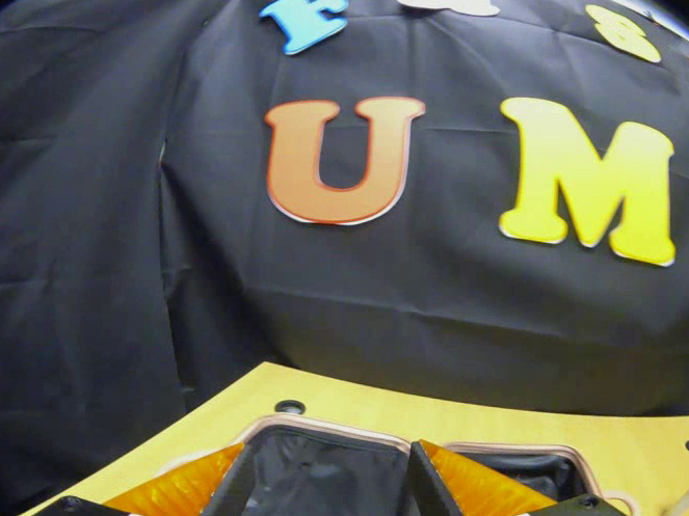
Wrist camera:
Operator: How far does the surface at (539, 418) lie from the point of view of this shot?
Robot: 436 mm
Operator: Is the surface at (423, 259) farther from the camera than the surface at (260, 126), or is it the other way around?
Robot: The surface at (260, 126)
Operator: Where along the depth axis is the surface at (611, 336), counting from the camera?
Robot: 398 mm
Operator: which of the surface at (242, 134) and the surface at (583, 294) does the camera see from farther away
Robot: The surface at (242, 134)
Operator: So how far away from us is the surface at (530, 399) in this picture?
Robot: 459 mm
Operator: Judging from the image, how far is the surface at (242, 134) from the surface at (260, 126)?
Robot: 40 mm
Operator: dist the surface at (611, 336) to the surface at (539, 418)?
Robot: 206 mm
